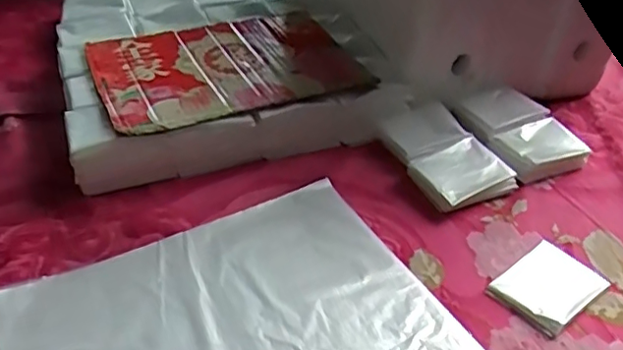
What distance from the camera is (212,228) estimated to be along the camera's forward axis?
0.503m

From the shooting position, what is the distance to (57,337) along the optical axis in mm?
405

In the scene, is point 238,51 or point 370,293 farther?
point 238,51

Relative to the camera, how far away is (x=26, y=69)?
26.28 inches

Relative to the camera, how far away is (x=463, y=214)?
0.534 m

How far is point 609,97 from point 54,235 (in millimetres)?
650

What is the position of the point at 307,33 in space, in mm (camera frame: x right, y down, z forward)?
(-5, -158, 638)

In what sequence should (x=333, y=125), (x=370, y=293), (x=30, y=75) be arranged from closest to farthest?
(x=370, y=293)
(x=333, y=125)
(x=30, y=75)

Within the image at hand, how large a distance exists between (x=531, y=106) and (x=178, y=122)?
37.8 centimetres

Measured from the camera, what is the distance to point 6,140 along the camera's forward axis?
57.6 cm

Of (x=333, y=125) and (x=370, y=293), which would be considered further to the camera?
(x=333, y=125)

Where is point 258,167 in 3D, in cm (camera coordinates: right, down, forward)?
(-5.2, -0.7, 56.4)

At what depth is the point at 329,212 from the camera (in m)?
0.518

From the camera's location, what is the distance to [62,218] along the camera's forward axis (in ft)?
1.642

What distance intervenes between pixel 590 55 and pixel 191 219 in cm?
49.0

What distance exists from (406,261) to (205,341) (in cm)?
18.0

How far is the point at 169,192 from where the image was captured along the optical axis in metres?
0.530

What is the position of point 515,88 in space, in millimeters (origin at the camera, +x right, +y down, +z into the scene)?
(237, -100, 663)

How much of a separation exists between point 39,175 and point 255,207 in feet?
0.688

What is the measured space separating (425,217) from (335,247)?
0.101 m

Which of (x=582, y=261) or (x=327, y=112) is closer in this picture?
(x=582, y=261)

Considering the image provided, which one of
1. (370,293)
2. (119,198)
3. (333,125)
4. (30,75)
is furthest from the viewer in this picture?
(30,75)

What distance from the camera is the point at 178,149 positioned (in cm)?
52.9
